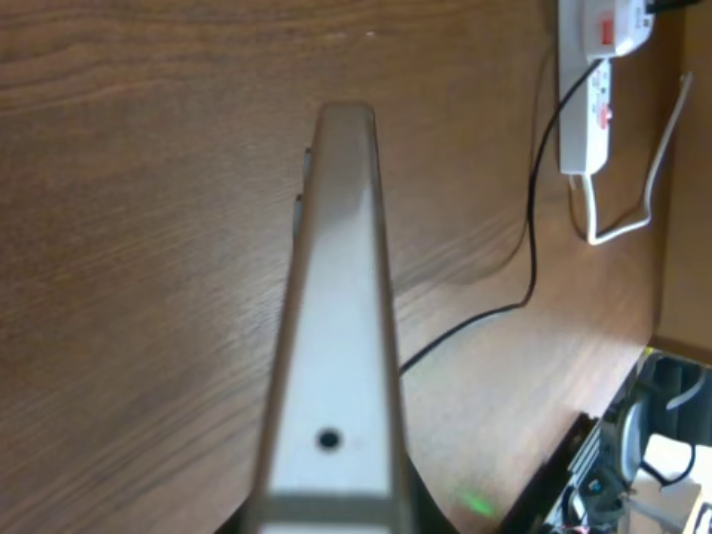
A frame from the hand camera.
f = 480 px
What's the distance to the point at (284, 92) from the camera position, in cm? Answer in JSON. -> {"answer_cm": 22.6}
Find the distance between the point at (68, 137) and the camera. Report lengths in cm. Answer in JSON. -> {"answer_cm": 16.6}
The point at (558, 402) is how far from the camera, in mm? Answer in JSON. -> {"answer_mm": 554}
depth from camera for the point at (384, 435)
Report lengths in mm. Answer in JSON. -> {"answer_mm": 67}
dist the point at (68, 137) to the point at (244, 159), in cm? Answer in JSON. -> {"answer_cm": 7.1}
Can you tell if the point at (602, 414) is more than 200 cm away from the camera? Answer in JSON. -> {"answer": false}
